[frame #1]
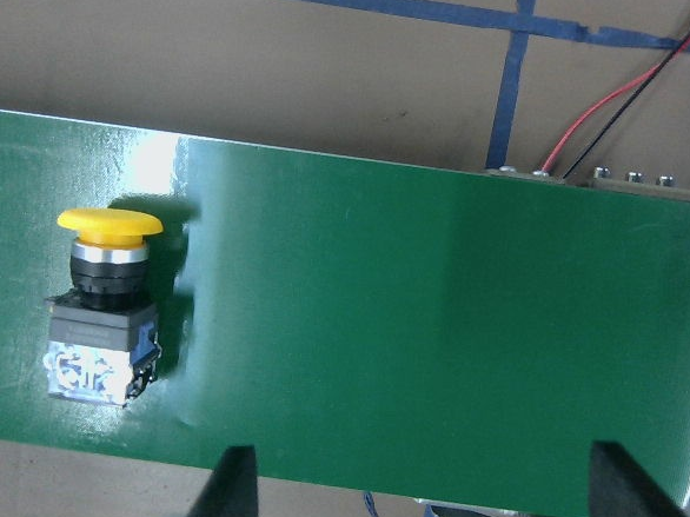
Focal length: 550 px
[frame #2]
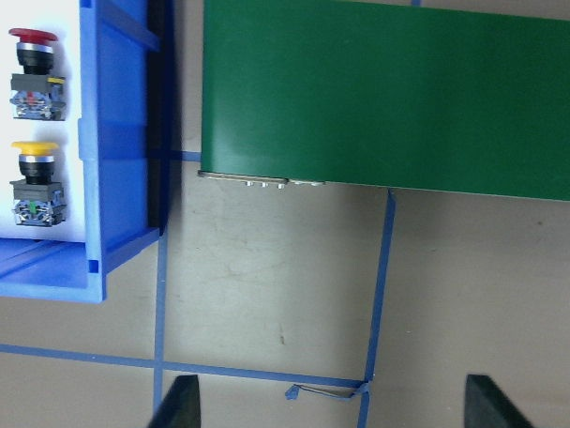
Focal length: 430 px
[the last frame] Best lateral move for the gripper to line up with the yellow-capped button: left.
